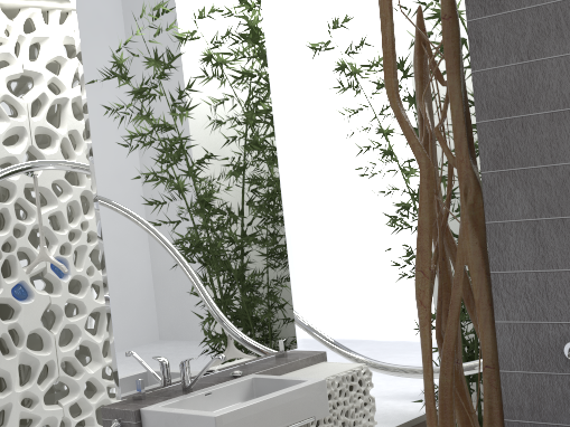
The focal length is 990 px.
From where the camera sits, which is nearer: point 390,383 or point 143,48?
point 143,48

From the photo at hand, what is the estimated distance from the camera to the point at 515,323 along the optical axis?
266 centimetres

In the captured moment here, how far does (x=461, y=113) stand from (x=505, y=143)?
9.5 inches

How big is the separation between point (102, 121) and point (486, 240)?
1.64m

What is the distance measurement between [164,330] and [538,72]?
6.47ft

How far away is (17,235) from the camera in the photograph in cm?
621

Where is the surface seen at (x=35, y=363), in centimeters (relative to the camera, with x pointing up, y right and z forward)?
(-96, -158, 617)

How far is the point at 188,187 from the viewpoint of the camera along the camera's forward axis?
163 inches

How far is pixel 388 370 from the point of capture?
518 centimetres

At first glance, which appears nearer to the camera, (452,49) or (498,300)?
(498,300)

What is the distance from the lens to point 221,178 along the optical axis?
4293 mm

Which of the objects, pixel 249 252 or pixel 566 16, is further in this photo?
pixel 249 252

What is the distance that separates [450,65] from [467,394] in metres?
0.99

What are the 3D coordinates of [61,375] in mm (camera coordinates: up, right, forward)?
(-1046, -1447, 6295)

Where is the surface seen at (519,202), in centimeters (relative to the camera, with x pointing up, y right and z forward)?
(3, 60, 263)

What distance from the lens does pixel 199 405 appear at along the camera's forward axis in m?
3.85

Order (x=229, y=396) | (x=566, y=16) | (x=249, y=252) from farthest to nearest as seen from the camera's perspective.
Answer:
1. (x=249, y=252)
2. (x=229, y=396)
3. (x=566, y=16)

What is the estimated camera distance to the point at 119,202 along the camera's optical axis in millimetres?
3833

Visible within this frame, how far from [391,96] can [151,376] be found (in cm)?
163

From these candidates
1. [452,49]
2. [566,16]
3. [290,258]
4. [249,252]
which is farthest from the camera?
[290,258]

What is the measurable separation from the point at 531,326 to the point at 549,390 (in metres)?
0.17

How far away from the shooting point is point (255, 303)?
14.5 ft

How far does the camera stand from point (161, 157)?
4.03 metres
